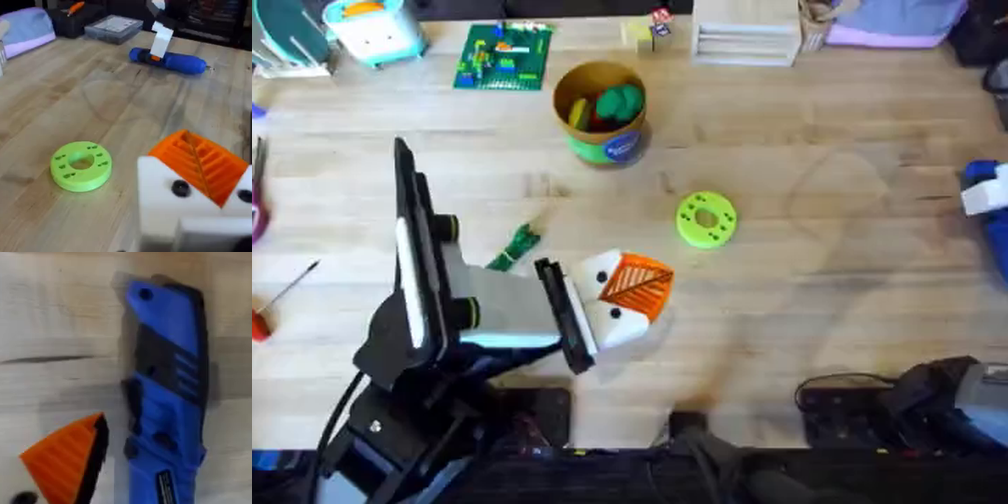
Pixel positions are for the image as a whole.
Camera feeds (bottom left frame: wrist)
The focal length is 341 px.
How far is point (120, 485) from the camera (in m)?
0.264
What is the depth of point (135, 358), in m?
0.213
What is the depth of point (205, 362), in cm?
21.2
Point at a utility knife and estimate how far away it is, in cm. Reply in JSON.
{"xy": [162, 410], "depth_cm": 21.2}
